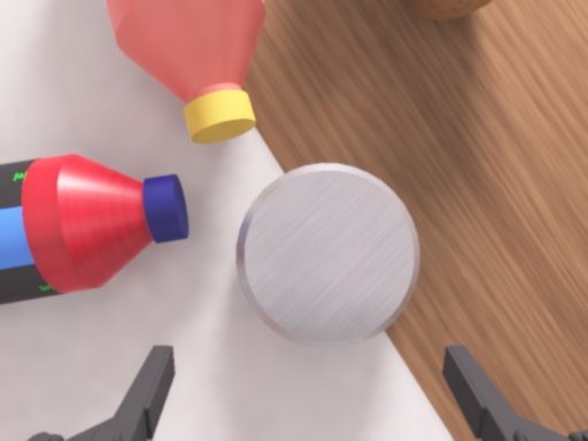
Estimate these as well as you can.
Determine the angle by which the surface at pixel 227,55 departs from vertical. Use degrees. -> about 43 deg
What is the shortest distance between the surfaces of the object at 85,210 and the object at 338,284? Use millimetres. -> about 23 mm
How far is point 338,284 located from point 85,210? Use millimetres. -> about 109 mm
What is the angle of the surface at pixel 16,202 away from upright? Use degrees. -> about 76 deg
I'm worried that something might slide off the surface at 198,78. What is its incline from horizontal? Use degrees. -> about 37 deg
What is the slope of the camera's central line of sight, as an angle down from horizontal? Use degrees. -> about 84 deg
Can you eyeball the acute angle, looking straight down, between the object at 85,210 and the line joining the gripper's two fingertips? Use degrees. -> about 10 deg
